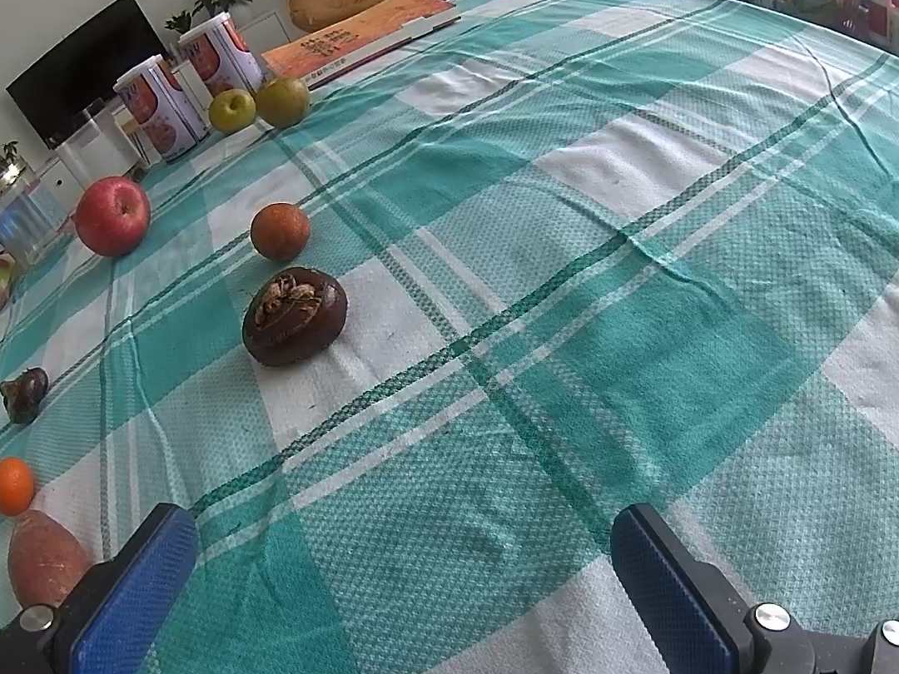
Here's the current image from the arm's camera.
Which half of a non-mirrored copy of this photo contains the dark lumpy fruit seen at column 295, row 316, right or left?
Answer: left
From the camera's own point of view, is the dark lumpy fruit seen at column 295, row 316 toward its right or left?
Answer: left
